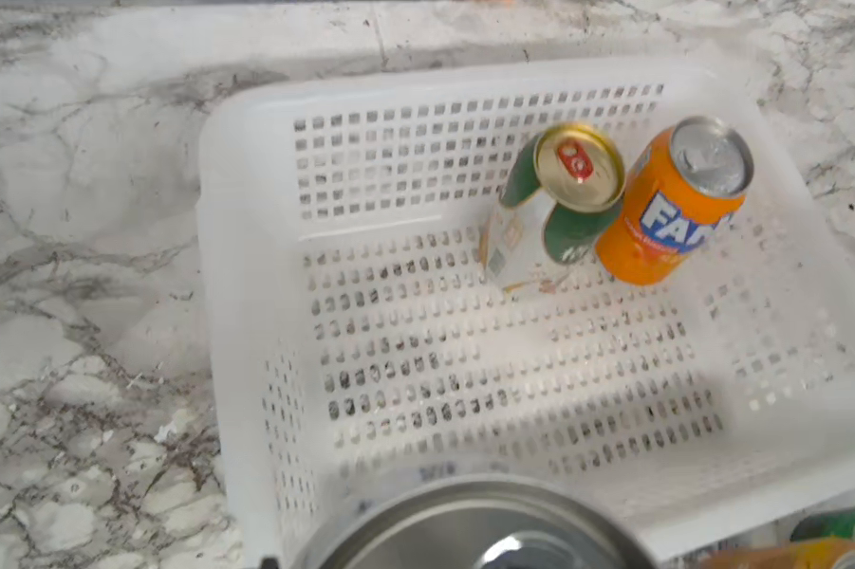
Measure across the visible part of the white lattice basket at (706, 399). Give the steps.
Actual size ≈ 34.6 cm
Edge pixels: (210, 338), (852, 291)
Apparent size = √((852 − 210)² + (338 − 291)²) = 644 px
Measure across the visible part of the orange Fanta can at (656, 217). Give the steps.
Actual size ≈ 11.5 cm
Edge pixels: (609, 272), (733, 130)
Apparent size = √((733 − 609)² + (272 − 130)²) = 189 px
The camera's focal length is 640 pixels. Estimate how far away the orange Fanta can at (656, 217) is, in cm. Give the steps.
Depth = focal length × actual size ÷ apparent size = 640 × 11.5 ÷ 189 = 38.9 cm
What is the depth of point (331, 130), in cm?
37.1
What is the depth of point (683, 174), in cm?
36.3
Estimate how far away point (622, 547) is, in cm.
7.7
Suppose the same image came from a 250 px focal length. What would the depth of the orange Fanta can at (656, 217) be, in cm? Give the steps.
Depth = focal length × actual size ÷ apparent size = 250 × 11.5 ÷ 189 = 15.2 cm
